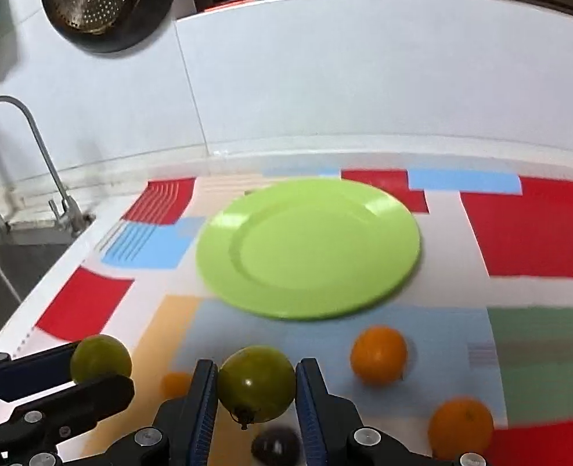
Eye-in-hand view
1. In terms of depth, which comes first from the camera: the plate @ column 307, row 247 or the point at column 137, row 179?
The plate @ column 307, row 247
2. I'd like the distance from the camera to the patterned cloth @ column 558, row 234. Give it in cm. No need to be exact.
32 cm
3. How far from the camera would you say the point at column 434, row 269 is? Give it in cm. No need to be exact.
31 cm
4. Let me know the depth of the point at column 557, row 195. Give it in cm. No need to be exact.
37 cm
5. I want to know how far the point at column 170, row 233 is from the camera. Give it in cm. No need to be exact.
42 cm
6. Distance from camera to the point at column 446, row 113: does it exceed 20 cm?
Yep
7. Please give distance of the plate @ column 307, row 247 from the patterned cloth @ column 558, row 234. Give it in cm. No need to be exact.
30 cm
